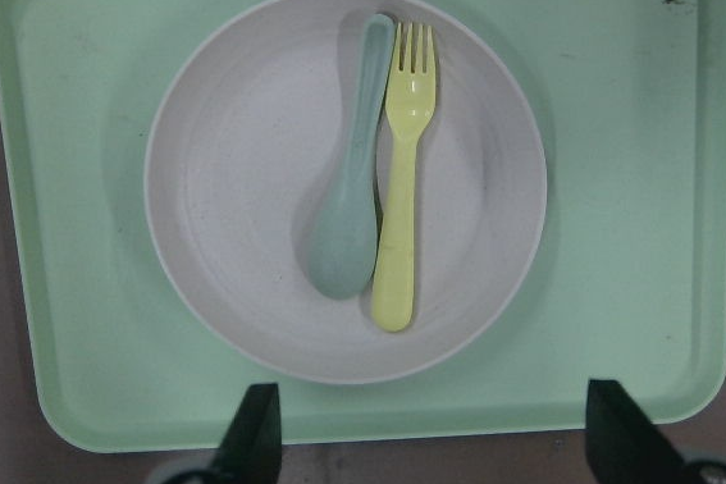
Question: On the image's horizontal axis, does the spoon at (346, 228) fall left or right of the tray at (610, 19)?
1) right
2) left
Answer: 2) left

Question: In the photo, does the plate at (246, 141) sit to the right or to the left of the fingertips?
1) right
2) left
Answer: 2) left

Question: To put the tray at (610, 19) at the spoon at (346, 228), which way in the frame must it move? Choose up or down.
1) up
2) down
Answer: 2) down

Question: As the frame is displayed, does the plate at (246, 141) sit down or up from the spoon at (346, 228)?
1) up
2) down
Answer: 1) up

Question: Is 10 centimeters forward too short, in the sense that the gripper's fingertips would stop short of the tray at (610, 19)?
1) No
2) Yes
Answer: 2) Yes

